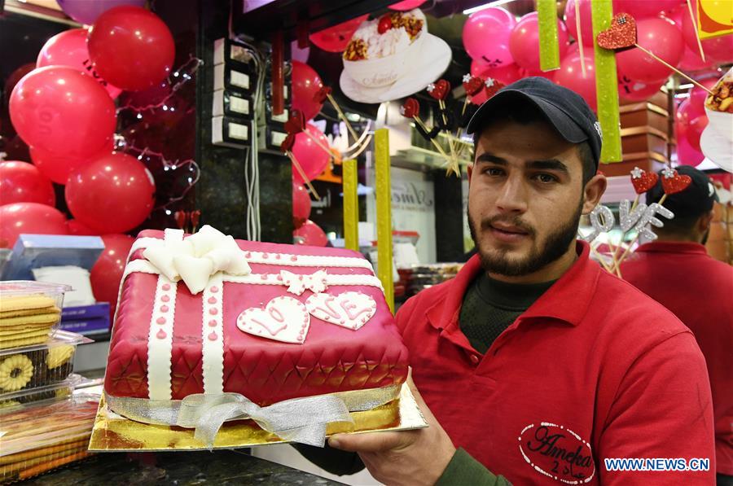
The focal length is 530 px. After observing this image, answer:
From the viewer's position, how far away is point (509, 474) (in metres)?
1.11

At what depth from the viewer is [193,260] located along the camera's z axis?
1011 mm

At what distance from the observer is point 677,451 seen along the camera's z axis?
92cm

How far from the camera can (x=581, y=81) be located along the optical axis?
2162mm

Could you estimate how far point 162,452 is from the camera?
43.4 inches

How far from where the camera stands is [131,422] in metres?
0.92

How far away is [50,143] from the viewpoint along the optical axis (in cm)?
291

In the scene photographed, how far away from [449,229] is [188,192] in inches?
72.6

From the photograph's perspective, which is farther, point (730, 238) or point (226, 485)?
point (730, 238)

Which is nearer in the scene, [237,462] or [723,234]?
[237,462]

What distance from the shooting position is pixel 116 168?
3.04 metres

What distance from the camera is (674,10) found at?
6.90ft

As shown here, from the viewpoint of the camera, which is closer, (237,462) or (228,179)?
(237,462)

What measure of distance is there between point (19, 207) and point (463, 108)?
2514mm

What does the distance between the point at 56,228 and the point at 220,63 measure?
4.47 ft

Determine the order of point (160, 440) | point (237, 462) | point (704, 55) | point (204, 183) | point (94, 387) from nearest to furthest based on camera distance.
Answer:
point (160, 440) → point (237, 462) → point (94, 387) → point (704, 55) → point (204, 183)

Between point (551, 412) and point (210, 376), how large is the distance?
68 cm

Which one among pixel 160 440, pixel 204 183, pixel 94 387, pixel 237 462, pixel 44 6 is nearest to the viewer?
pixel 160 440

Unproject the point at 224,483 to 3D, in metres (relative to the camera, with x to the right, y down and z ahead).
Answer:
(-0.25, 0.43, 0.95)

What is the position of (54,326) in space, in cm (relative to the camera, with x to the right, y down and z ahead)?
(-75, 20, 127)

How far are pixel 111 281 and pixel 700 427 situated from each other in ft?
9.44

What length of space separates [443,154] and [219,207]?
1.50 meters

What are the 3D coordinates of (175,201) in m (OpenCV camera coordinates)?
(-1.21, -0.26, 3.36)
